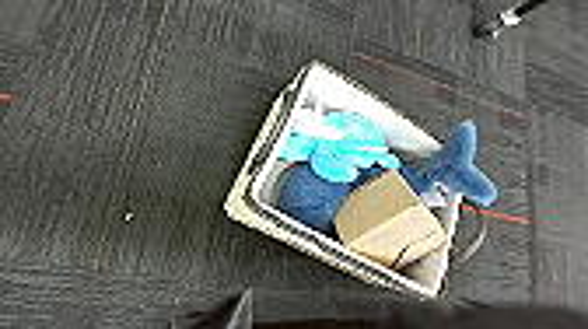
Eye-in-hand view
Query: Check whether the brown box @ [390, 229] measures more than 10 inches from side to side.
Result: no
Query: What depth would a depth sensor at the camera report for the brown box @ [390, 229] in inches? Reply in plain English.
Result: Depth: 19.5 inches.
